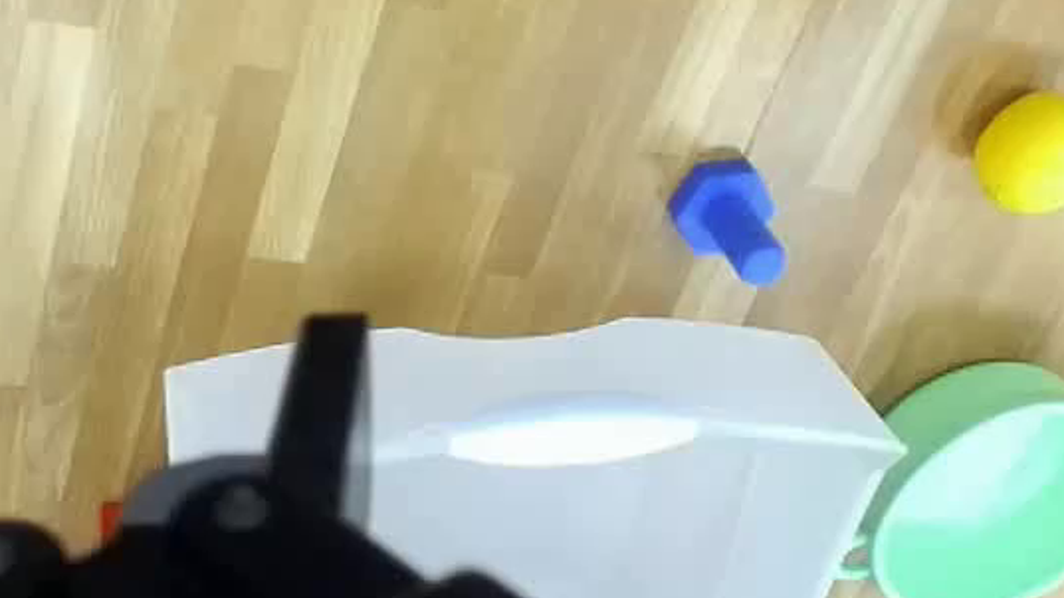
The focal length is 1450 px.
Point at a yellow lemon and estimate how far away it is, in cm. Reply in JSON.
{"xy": [1035, 151], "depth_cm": 67.2}
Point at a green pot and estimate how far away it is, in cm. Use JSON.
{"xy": [1009, 488], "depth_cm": 85.3}
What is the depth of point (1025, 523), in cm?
85.1
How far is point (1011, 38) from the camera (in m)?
0.684
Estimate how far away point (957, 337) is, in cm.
78.4
